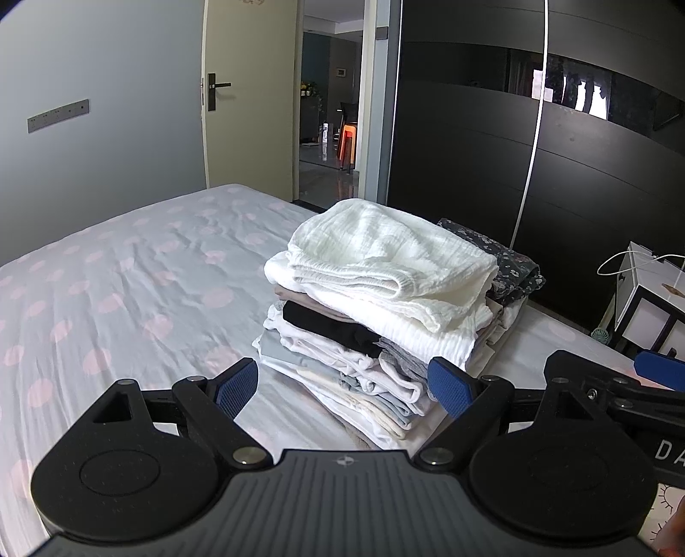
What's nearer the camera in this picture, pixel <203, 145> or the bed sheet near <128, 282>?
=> The bed sheet near <128, 282> sits closer.
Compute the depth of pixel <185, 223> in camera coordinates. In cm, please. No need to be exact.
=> Around 96 cm.
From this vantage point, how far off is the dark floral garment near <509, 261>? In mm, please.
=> It's roughly 562 mm from the lens.
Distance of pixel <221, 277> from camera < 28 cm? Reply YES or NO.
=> NO
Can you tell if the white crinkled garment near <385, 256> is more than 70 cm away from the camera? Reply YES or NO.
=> NO
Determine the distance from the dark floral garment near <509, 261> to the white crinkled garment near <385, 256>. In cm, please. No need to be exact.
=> It comes to 33 cm.
